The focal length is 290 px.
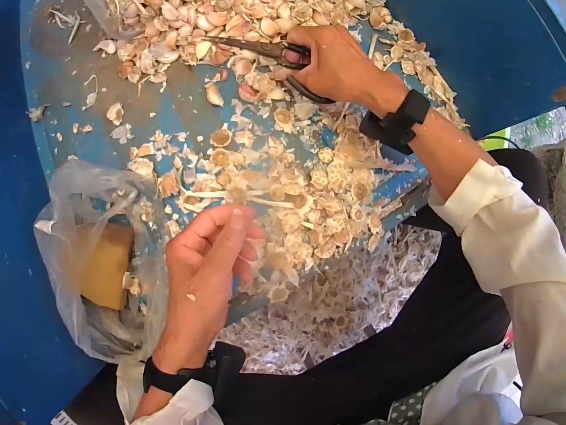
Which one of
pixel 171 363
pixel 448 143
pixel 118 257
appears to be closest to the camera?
pixel 171 363

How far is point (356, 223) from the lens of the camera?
1.125 feet

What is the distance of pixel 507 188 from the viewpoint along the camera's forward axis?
0.209m

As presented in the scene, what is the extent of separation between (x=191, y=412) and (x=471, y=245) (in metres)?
0.314

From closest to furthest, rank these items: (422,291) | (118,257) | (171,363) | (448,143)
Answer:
(171,363) → (448,143) → (118,257) → (422,291)

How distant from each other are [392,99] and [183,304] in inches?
10.18

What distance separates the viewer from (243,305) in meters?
0.336

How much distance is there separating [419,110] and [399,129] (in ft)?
0.101

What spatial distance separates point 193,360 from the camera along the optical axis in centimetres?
22.3

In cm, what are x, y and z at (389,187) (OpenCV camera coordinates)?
(13.9, -3.0, 35.9)

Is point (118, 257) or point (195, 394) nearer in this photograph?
point (195, 394)

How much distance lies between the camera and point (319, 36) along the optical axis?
252 mm

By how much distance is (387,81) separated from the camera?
24.8 centimetres

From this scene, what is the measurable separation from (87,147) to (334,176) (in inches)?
13.04

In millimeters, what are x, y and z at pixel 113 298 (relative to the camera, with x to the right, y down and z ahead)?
(-192, 104, 282)

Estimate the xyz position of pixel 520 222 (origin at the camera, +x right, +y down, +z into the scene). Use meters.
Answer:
(0.219, 0.016, 0.198)

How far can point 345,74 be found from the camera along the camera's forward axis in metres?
0.255

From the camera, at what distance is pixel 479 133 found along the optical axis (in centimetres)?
35.0

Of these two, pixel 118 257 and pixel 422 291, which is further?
pixel 422 291

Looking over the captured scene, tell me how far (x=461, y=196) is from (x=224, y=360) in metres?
0.276

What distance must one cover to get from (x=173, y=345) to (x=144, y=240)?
155 mm

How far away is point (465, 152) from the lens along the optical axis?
0.768 feet

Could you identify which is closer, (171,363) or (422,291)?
(171,363)
